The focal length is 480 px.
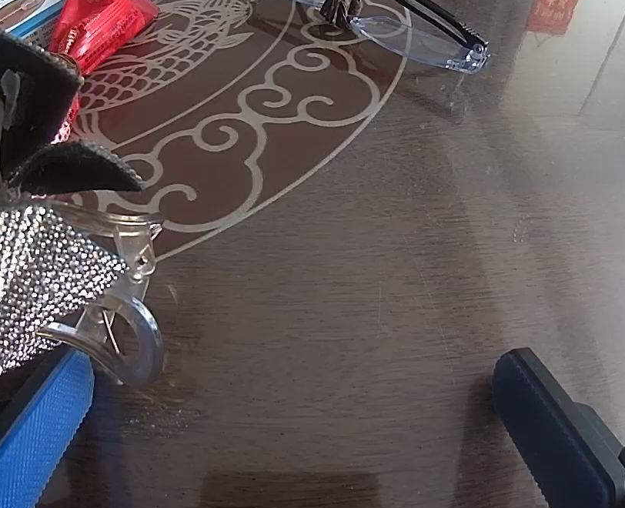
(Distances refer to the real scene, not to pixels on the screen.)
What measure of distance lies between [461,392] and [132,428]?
0.277ft

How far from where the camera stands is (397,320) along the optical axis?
12.7 cm

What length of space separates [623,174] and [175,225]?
170 mm

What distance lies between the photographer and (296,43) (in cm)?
19.0

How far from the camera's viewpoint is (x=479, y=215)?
0.479 feet

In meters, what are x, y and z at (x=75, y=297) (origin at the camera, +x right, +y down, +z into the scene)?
(-0.045, 0.009, 0.082)

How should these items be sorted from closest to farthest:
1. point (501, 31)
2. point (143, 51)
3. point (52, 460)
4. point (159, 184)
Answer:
point (52, 460) < point (159, 184) < point (143, 51) < point (501, 31)

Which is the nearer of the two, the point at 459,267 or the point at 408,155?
the point at 459,267

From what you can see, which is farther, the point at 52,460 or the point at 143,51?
the point at 143,51

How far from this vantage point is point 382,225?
142 mm

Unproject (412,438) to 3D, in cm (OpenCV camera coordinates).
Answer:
(2.5, 4.6, 11.0)

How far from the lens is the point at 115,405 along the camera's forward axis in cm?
11.0

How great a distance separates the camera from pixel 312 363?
4.71 inches

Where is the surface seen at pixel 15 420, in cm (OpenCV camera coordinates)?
(-5.5, 3.3, 7.3)

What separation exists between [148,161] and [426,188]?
0.093m

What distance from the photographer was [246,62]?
0.594 ft

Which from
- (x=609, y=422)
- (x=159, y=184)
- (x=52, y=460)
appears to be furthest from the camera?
(x=159, y=184)

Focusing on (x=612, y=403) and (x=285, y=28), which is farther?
(x=285, y=28)

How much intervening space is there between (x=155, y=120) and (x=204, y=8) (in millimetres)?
83

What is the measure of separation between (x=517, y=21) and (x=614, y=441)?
221 millimetres

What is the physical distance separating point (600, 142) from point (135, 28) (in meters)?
0.205

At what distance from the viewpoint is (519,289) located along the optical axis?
13.3 centimetres

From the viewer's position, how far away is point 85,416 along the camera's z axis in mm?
108
